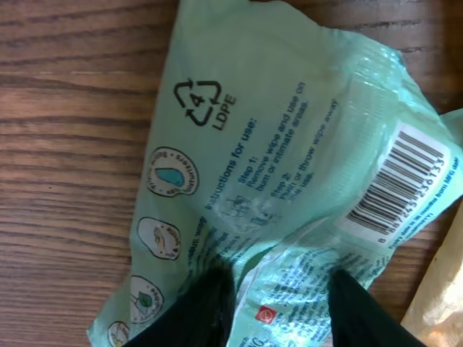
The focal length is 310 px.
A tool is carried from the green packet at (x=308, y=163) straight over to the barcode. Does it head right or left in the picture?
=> right
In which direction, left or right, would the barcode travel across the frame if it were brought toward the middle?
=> left
